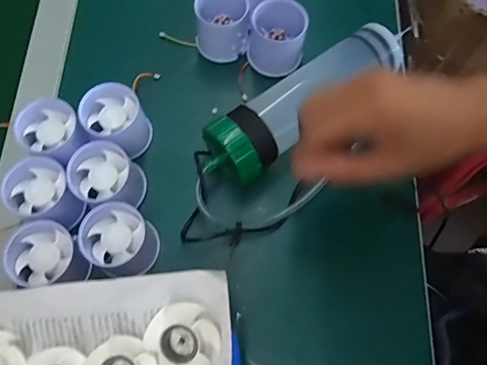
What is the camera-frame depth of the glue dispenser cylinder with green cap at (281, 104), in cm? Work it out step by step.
Opposite edges: (205, 170), (400, 40)
Actual size across the line of sight ≈ 21.3 cm
Apparent size = √((400 - 205)² + (170 - 40)²) = 234 px
Focal length ≈ 430 px
Depth = focal length × actual size / apparent size = 430 × 21.3 / 234 = 39.1 cm
